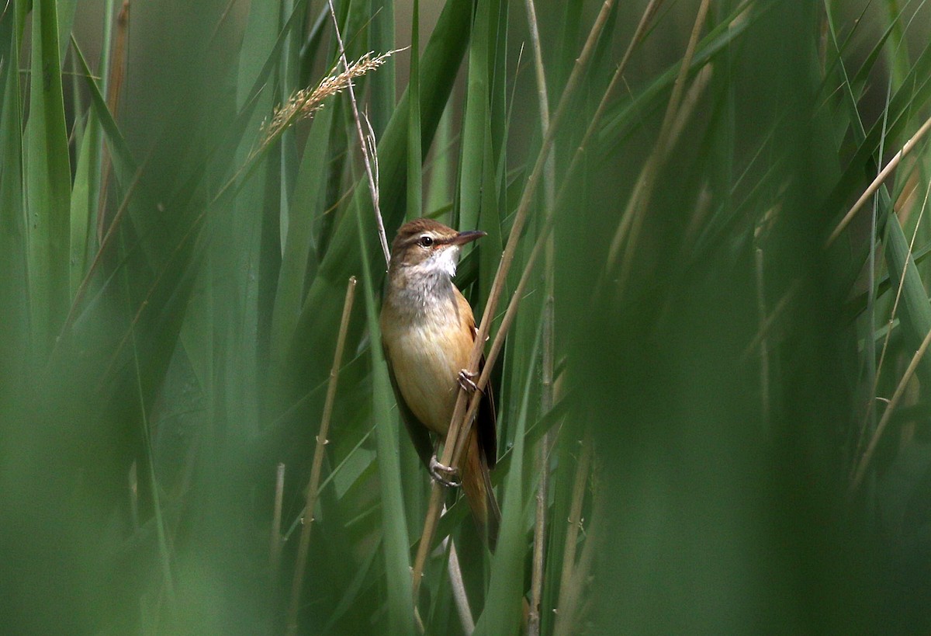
Question: Calculate the distance from the bird near (437,358) to the spot at (625,456). Measure in cm. Roughly is fine. Don't use digits.
Answer: Thirty-nine centimetres

Question: The bird is how far from the camera, in cm? Roughly is fine. Don't use digits.
Answer: Sixty-seven centimetres

Question: What's the distance between the spot at (57,484) and the spot at (670,241), in cm? Roughly is fine. Don't use digits.
Answer: Fourteen centimetres

